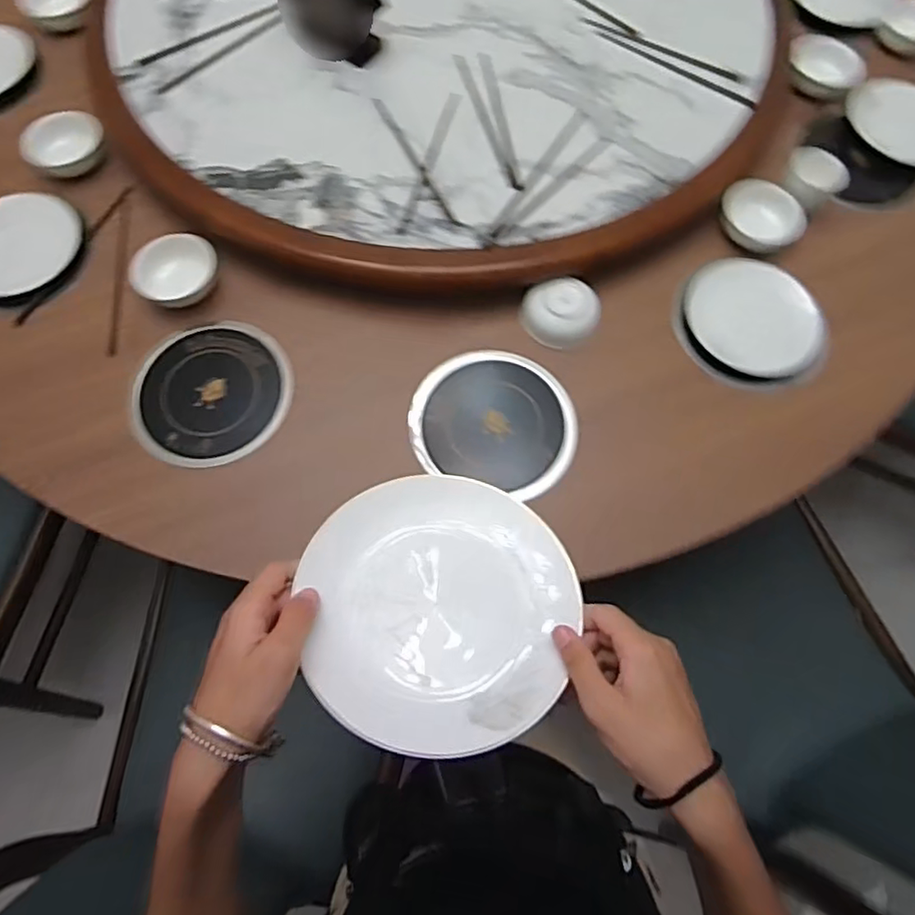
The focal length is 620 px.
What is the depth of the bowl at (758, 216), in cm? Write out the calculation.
Opposite edges: (719, 218), (807, 218)
Actual span ~ 13.6 cm
Apparent span = 807 - 719 = 88 px
Distance = focal length * actual span / apparent span = 620 * 13.6 / 88 = 95.8 cm
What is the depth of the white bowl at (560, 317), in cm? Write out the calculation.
Opposite edges: (520, 312), (601, 312)
Actual span ~ 11.7 cm
Apparent span = 601 - 520 = 81 px
Distance = focal length * actual span / apparent span = 620 * 11.7 / 81 = 89.6 cm
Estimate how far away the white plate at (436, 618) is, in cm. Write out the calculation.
Opposite edges: (293, 590), (581, 590)
Actual span ~ 19.1 cm
Apparent span = 581 - 293 = 288 px
Distance = focal length * actual span / apparent span = 620 * 19.1 / 288 = 41.1 cm
